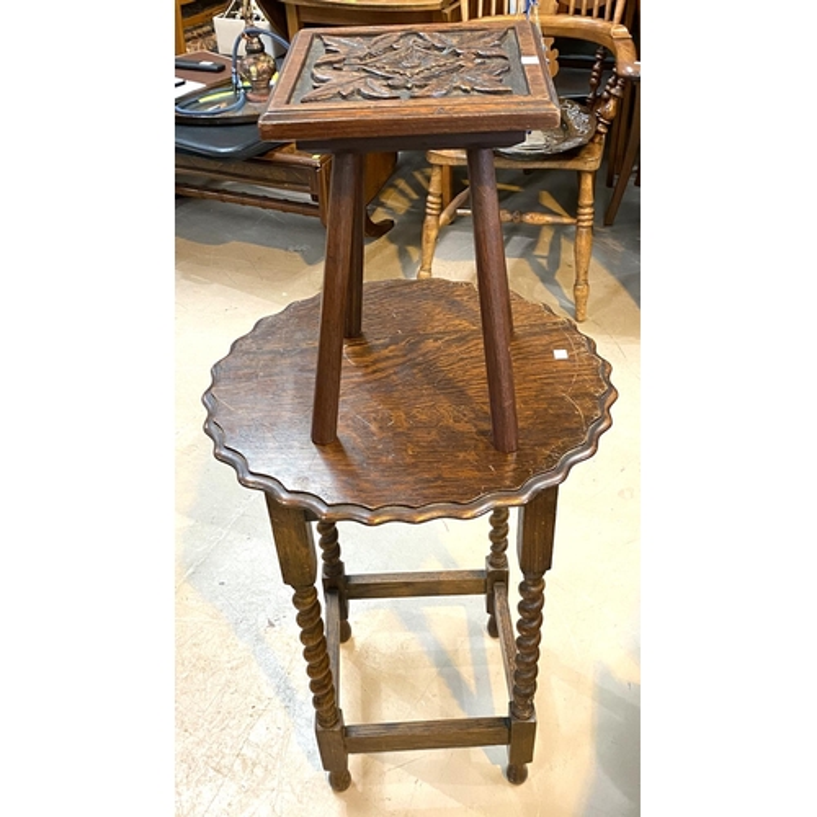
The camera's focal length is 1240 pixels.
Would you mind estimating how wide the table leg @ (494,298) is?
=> Maybe 0.03 m.
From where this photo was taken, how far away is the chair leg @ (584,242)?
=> The chair leg @ (584,242) sits about 3.00 m away.
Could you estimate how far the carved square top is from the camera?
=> It's roughly 1.40 m from the lens.
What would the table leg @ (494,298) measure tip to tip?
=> About 0.36 m, I think.
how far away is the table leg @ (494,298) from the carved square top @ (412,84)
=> Straight line: 0.26 m.
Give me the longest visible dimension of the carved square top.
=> 0.32 m, roughly.
